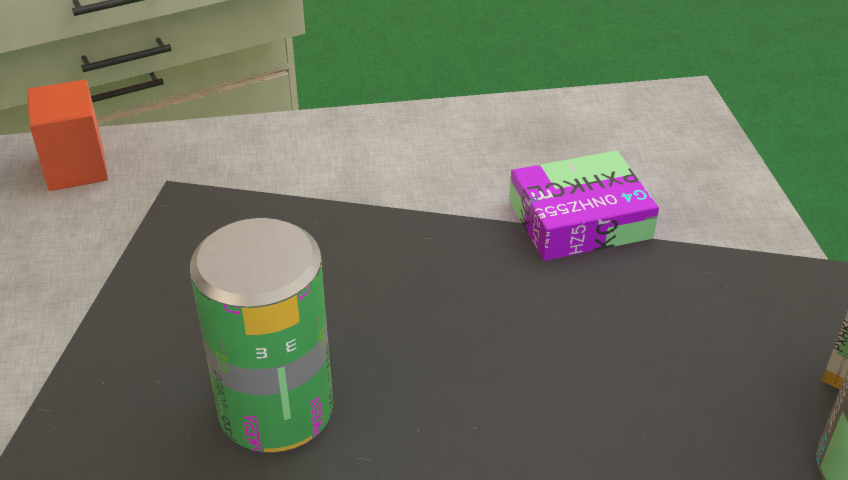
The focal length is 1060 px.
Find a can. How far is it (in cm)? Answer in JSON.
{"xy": [264, 332], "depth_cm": 52.5}
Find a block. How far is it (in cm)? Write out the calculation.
Pixel: (66, 135)
Edges: (56, 84), (75, 186)
Size in the image = sqrt((75 - 56)^2 + (186 - 84)^2) = 104 px
True size ≈ 7.5 cm
Depth = focal length * true size / size in the image = 1060 * 7.5 / 104 = 76.4 cm
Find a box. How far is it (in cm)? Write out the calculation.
Pixel: (582, 205)
Edges: (519, 216), (646, 191)
Size in the image = sqrt((646 - 519)^2 + (216 - 191)^2) = 129 px
True size ≈ 8.8 cm
Depth = focal length * true size / size in the image = 1060 * 8.8 / 129 = 72.3 cm
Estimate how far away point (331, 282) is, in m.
0.697
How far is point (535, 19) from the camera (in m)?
2.478
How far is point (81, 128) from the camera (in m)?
0.746
